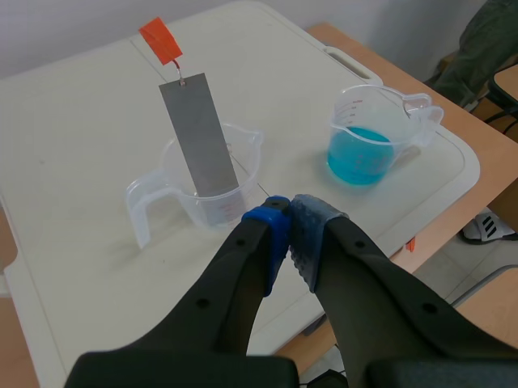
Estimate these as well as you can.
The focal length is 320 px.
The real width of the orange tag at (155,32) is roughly 0.020m.
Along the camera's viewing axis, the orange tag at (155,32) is 0.255m out.
